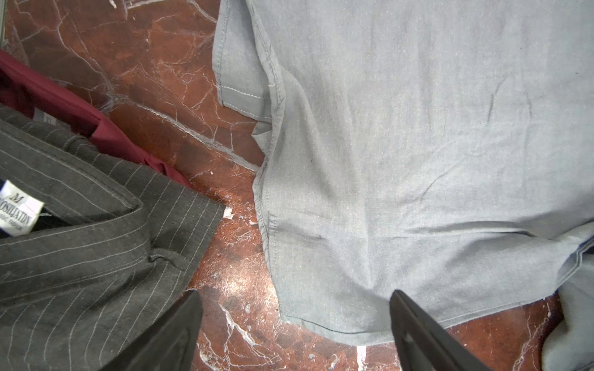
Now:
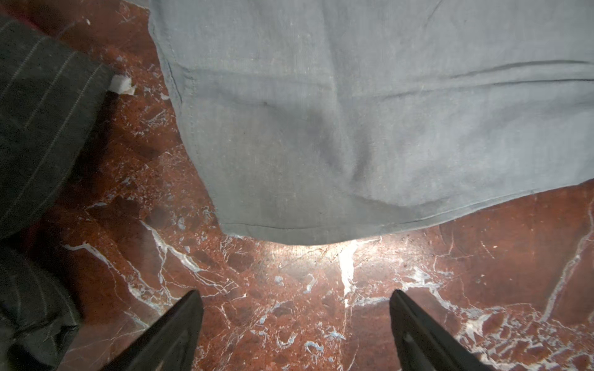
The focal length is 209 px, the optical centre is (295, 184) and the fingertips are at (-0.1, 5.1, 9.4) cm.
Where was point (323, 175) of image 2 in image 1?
[354, 287]
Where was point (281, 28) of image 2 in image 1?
[337, 199]
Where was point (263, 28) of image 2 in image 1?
[325, 196]
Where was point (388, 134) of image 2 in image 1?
[397, 261]
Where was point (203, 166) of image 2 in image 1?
[277, 277]
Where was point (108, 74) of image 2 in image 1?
[222, 210]
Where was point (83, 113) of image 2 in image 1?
[207, 239]
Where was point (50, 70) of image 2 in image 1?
[197, 216]
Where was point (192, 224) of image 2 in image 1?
[255, 309]
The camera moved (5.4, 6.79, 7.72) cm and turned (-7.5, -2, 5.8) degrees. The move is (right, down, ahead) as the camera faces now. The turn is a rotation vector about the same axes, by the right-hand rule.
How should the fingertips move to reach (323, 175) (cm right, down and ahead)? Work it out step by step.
Same point in image 1: (354, 287)
Lens distortion: small, but non-square pixels can throw off triangulation
Depth by eye ≈ 15.0 cm
Right of the camera = (x − centre x) × depth ÷ focal length = (323 − 295) × 15.0 ÷ 209 = 2.0 cm
Down from the camera = (y − centre y) × depth ÷ focal length = (175 − 184) × 15.0 ÷ 209 = -0.6 cm
Offset = (right, down, depth) − fingertips = (2.0, -0.6, 15.0) − (-0.1, 5.1, 9.4) = (2.1, -5.7, 5.6) cm
Would the fingertips close on that exact spot? no
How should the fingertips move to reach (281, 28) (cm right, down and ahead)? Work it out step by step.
Same point in image 1: (337, 199)
Lens distortion: small, but non-square pixels can throw off triangulation
Depth by eye ≈ 12.6 cm
Right of the camera ≈ -0.8 cm
Down from the camera ≈ -8.8 cm
Offset = (right, down, depth) − fingertips = (-0.8, -8.8, 12.6) − (-0.1, 5.1, 9.4) = (-0.7, -13.9, 3.2) cm
Would the fingertips close on that exact spot? no
